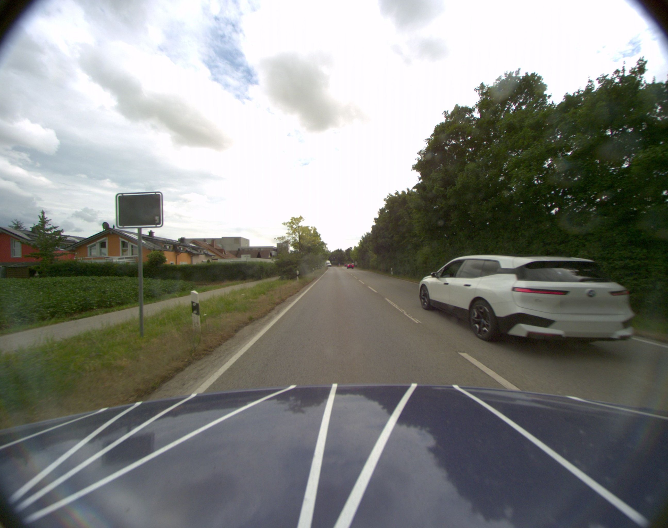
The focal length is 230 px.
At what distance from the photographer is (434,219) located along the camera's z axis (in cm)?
1347

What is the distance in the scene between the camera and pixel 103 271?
78.6ft

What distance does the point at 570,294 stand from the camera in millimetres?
2980

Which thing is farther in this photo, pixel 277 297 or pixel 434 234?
pixel 434 234

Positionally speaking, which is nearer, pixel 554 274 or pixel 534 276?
pixel 554 274

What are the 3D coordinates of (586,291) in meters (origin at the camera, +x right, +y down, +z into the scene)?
(3.04, 0.31, 2.84)

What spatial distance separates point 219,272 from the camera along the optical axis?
25207 mm

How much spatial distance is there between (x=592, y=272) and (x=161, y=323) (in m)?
9.20

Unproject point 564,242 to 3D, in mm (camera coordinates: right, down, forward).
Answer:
(7646, -800, 7846)

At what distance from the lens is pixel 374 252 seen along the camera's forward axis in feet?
146

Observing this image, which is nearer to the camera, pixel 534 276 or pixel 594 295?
pixel 594 295

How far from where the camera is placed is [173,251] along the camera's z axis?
34986 mm

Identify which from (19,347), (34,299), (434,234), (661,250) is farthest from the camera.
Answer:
(434,234)

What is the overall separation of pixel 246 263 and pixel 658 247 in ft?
86.6

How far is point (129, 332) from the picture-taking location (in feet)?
19.1

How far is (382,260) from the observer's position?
39.5 meters

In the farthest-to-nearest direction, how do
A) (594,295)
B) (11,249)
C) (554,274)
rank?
(11,249) > (554,274) > (594,295)

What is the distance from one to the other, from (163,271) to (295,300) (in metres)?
21.4

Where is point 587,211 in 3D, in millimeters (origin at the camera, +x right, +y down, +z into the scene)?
(8372, -1823, 7797)

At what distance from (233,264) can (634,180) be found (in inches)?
1057

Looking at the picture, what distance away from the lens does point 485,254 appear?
452 inches

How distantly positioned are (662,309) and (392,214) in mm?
24105

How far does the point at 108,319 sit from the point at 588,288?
1274 cm
